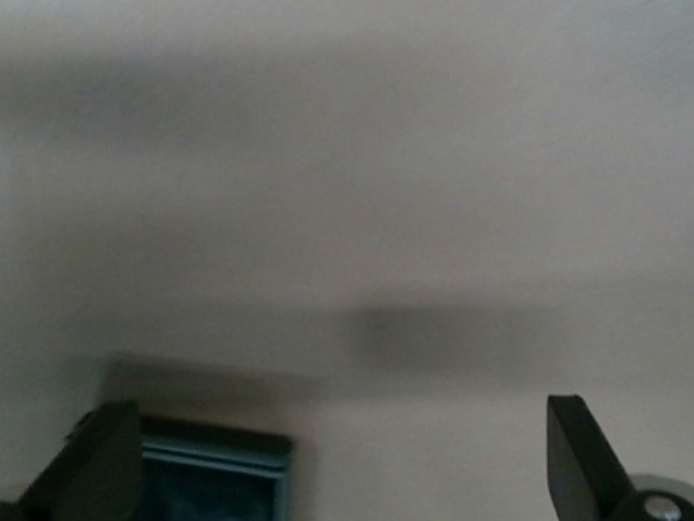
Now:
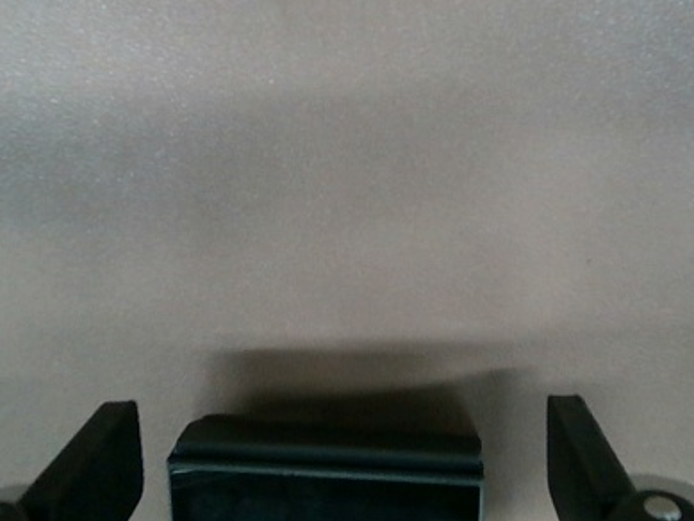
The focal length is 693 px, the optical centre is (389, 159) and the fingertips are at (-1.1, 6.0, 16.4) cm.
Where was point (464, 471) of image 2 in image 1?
[269, 467]
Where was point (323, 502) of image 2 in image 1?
[172, 478]
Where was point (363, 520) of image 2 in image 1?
[199, 494]
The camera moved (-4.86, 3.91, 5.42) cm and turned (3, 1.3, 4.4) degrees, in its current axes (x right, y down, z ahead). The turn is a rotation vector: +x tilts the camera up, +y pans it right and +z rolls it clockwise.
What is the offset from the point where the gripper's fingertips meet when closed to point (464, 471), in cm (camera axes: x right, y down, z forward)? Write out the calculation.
Match in image 1: (269, 467)
Lens distortion: small
Corrected for the turn = (269, 467) rotated by (-3, -1.3, -4.4) degrees = (276, 522)
Disparity in x = 276 - 464 = -188 px
Pixels from centre = 276 - 389 = -113 px
Depth = (focal length * move right - pixels from centre * move ahead) / disparity = (693 * (-4.86) - (-113) * 5.42) / (-188) = (-3367.98 - (-612.46)) / (-188) = -2755.52 / (-188) = 14.7 cm
Right of the camera = (x - centre x) * depth / focal length = (464 - 389) * 14.7 / 693 = 1.6 cm
Down from the camera = (y - centre y) * depth / focal length = (471 - 159) * 14.7 / 693 = 6.6 cm
From the fingertips = (right, down, depth) - fingertips = (1.6, 6.6, 14.7) - (-1.1, 6.0, 16.4) = (2.7, 0.6, -1.7) cm
Would the fingertips close on that exact spot? maybe
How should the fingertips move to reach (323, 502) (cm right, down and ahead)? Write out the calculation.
Match in image 1: (172, 478)
Lens distortion: small
Corrected for the turn = (172, 478) rotated by (-3, -1.3, -4.4) degrees = (176, 543)
Disparity in x = 176 - 323 = -147 px
Pixels from centre = 176 - 389 = -213 px
Depth = (focal length * move right - pixels from centre * move ahead) / disparity = (693 * (-4.86) - (-213) * 5.42) / (-147) = (-3367.98 - (-1154.46)) / (-147) = -2213.52 / (-147) = 15.1 cm
Right of the camera = (x - centre x) * depth / focal length = (323 - 389) * 15.1 / 693 = -1.4 cm
Down from the camera = (y - centre y) * depth / focal length = (502 - 159) * 15.1 / 693 = 7.5 cm
From the fingertips = (right, down, depth) - fingertips = (-1.4, 7.5, 15.1) - (-1.1, 6.0, 16.4) = (-0.3, 1.5, -1.3) cm
Would the fingertips close on that exact spot? maybe
